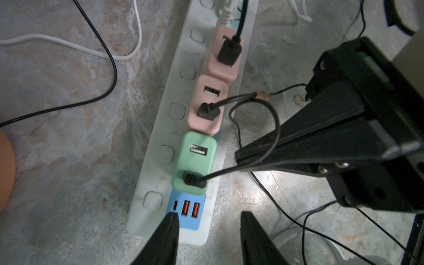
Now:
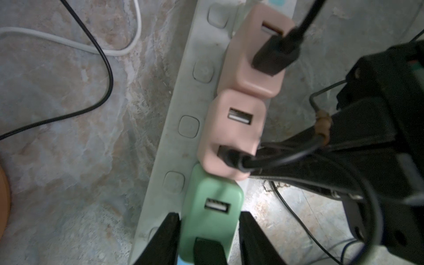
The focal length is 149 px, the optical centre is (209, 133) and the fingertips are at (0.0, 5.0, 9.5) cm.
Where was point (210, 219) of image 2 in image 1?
[194, 159]
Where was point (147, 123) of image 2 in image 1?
[143, 112]
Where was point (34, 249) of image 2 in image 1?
[32, 222]
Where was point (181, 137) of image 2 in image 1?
[171, 119]
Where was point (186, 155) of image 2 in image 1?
[175, 132]
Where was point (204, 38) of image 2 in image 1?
[188, 49]
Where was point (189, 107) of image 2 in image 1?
[177, 97]
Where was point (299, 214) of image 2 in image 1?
[268, 189]
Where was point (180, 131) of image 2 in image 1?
[171, 114]
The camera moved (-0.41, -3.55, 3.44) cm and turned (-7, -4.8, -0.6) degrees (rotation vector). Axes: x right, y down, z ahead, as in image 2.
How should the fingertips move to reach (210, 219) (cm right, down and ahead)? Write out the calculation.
Same point in image 1: (194, 159)
Lens distortion: small
Corrected for the turn = (194, 159) rotated by (7, 4.8, 0.6) degrees = (206, 140)
Shift in y = 140 - 219 = -79 px
Pixels from centre = 140 - 133 = 7 px
Depth = (focal length * move down - pixels from centre * move ahead) / shift = (149 * (-3.55) - 7 * 3.44) / (-79) = (-528.95 - 24.08) / (-79) = -553.03 / (-79) = 7.0 cm
Right of the camera ≈ 0.0 cm
Down from the camera ≈ 3.8 cm
Offset = (right, down, depth) - fingertips = (0.0, 3.8, 7.0) - (0.0, 5.0, 9.5) = (0.0, -1.2, -2.5) cm
Between the fingers? no
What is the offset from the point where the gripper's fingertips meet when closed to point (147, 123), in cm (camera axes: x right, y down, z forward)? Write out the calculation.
Same point in image 1: (143, 112)
Lens distortion: small
Corrected for the turn = (143, 112) rotated by (7, 4.8, 0.6) degrees = (156, 93)
Shift in y = 93 - 123 = -30 px
Pixels from centre = 93 - 133 = -40 px
Depth = (focal length * move down - pixels from centre * move ahead) / shift = (149 * (-3.55) - (-40) * 3.44) / (-30) = (-528.95 - (-137.6)) / (-30) = -391.35 / (-30) = 13.0 cm
Right of the camera = (x - centre x) * depth / focal length = (147 - 209) * 13.0 / 149 = -5.4 cm
Down from the camera = (y - centre y) * depth / focal length = (123 - 133) * 13.0 / 149 = -0.9 cm
Offset = (right, down, depth) - fingertips = (-5.4, -0.9, 13.0) - (0.0, 5.0, 9.5) = (-5.4, -5.9, 3.5) cm
Between the fingers? no
